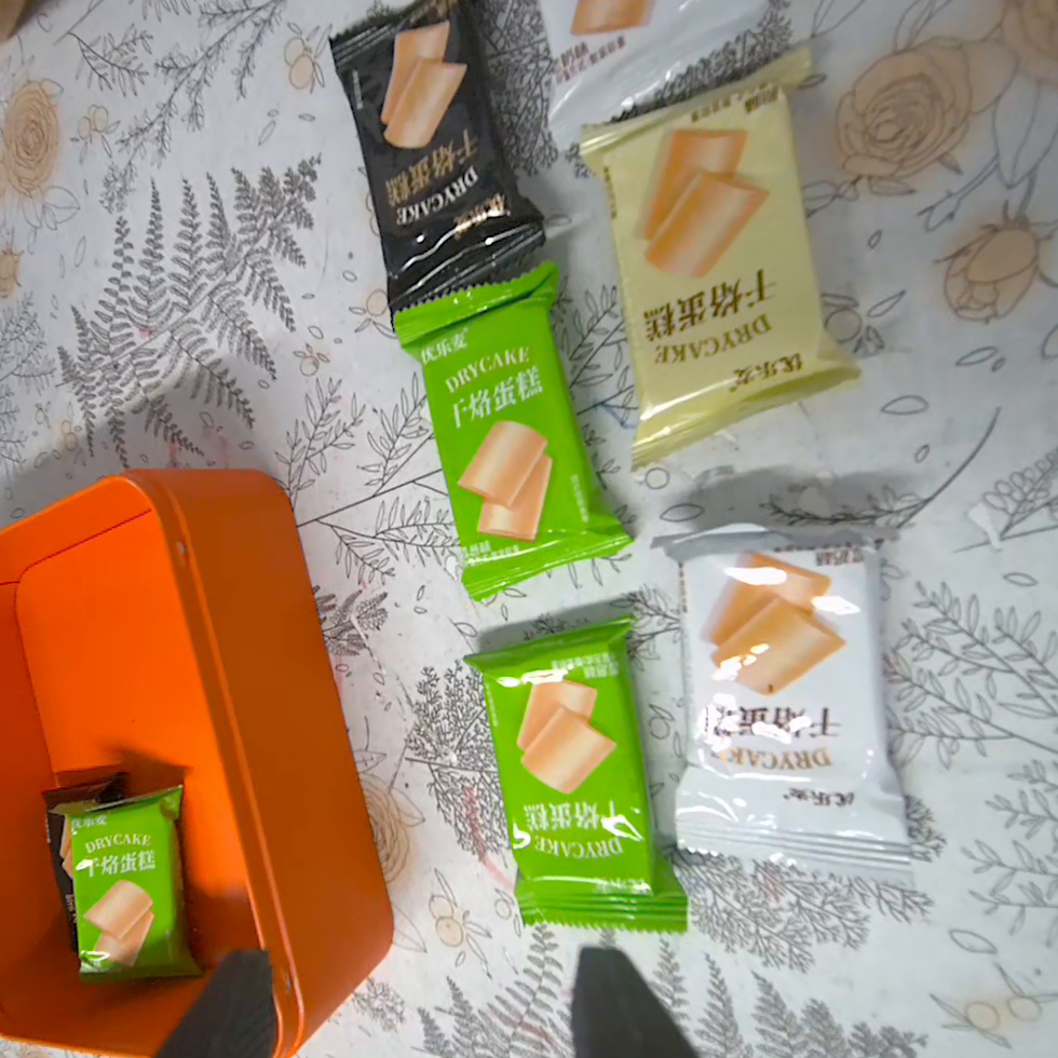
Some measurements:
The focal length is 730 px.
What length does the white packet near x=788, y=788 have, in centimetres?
8.0 cm

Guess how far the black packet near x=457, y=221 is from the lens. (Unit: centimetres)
20.6 cm

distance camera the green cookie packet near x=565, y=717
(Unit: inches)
8.1 in

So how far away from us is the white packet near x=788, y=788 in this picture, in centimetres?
18.3 cm

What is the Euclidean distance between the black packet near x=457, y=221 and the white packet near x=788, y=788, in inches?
6.6 in

